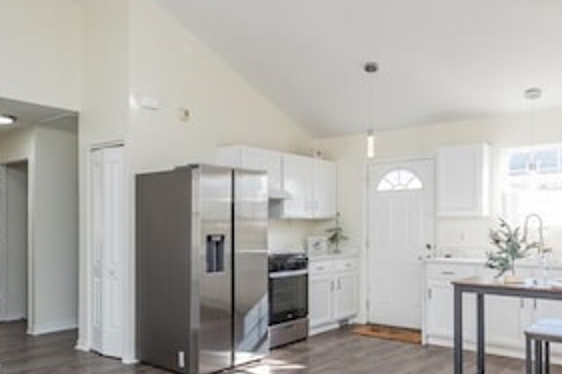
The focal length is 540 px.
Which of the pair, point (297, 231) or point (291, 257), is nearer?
point (291, 257)

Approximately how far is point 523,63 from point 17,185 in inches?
240

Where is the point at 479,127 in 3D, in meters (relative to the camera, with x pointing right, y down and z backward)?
(2.18, -0.64, -6.85)

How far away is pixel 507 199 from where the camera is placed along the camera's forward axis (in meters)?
6.62

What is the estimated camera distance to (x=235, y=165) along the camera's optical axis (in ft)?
19.7

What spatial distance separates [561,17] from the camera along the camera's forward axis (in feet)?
16.1

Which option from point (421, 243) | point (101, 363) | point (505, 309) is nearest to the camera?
point (101, 363)

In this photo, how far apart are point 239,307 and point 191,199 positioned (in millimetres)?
1190

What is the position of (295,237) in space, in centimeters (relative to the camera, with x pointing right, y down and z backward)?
(12, 70, -736)

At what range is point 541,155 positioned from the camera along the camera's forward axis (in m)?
6.49

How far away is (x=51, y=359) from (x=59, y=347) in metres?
0.54

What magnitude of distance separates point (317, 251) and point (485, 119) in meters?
2.48

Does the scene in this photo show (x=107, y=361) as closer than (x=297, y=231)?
Yes

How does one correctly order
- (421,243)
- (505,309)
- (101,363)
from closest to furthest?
(101,363), (505,309), (421,243)

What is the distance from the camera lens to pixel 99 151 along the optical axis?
542cm

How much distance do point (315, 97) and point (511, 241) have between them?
9.92ft

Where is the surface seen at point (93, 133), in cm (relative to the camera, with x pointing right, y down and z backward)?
(-198, -56, -544)

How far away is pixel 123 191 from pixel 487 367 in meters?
3.88

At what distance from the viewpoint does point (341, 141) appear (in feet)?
25.5

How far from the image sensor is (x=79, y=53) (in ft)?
18.4

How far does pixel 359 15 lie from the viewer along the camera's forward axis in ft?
17.3

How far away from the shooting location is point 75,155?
6.92 meters
